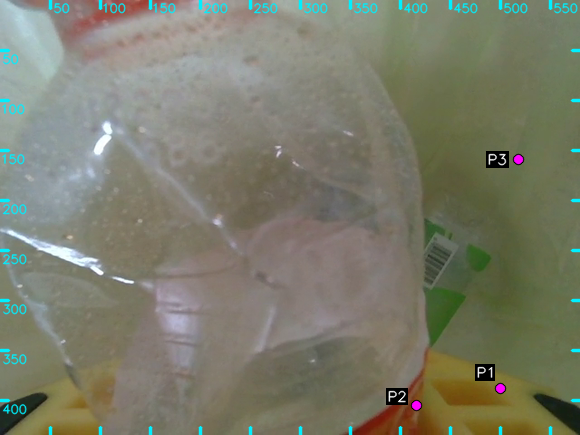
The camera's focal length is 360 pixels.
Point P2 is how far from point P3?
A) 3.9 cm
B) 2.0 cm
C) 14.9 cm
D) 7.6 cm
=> C)
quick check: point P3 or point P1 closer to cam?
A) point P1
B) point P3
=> A)
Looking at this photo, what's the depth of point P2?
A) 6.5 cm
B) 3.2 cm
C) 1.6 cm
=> A)
